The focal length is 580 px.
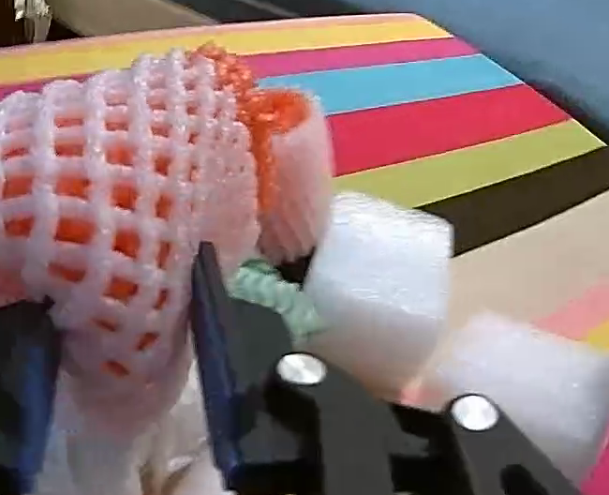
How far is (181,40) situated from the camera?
1.631 feet

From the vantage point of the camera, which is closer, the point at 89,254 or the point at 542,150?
the point at 89,254

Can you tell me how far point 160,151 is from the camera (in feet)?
0.356

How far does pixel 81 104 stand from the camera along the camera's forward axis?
0.340ft

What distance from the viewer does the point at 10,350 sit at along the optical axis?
0.267ft

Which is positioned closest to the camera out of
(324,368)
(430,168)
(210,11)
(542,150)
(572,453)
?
(324,368)

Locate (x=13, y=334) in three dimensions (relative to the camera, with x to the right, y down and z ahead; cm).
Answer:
(-4.6, 1.6, 8.5)

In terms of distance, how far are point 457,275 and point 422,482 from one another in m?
0.263

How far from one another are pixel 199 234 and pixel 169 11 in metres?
1.444

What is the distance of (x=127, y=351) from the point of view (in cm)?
10.5

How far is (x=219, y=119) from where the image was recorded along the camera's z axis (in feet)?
0.409

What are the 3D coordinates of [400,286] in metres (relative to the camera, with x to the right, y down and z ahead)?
(0.042, 0.018, 0.249)

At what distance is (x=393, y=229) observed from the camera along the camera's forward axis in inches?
10.72

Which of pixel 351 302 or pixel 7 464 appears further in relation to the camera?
pixel 351 302

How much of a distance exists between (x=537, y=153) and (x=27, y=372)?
45.6 cm

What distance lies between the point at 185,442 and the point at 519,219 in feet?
0.916

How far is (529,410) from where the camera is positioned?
0.222 meters

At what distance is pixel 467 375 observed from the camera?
23.1 cm

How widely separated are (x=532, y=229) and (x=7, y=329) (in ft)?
1.182

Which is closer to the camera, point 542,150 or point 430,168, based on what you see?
point 430,168

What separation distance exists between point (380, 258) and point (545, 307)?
135 mm

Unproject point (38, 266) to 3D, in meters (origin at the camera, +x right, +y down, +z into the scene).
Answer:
(-0.045, 0.004, 0.092)

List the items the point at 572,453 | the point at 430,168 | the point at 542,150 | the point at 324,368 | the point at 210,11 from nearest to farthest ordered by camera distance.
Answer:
the point at 324,368, the point at 572,453, the point at 430,168, the point at 542,150, the point at 210,11
